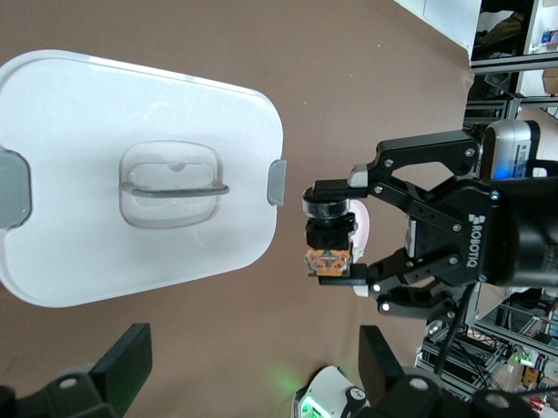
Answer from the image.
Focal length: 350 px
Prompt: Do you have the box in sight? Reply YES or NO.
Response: YES.

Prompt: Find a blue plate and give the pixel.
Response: Not in the image.

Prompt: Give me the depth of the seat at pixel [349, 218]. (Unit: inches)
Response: Not found.

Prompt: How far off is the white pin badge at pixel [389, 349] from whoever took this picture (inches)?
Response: Not visible.

